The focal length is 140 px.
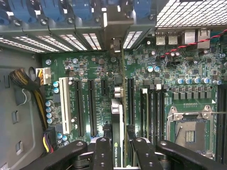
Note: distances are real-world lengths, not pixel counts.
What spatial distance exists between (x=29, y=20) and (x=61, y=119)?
15.9 centimetres

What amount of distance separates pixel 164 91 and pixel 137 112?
55 millimetres

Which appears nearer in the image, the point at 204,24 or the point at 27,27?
the point at 27,27

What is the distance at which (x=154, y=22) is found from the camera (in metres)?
0.106

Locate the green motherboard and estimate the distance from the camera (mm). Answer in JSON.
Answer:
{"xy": [96, 63], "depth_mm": 216}

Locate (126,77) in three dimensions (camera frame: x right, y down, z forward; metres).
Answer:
(0.021, -0.014, 0.218)

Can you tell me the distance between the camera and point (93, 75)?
0.714ft

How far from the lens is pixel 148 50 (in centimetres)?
21.4

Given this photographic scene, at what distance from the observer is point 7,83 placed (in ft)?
0.498

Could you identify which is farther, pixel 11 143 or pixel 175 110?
pixel 175 110

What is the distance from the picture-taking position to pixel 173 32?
19.3 centimetres

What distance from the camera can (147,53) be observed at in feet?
0.705

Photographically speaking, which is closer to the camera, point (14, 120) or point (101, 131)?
point (14, 120)

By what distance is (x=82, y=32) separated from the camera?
118 millimetres

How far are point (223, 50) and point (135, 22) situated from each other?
191 millimetres

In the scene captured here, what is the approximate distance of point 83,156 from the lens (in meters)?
0.093

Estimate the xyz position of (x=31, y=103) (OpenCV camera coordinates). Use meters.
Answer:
(-0.115, 0.024, 0.196)

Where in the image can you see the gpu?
[116,116]

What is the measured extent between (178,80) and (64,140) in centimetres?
20.4
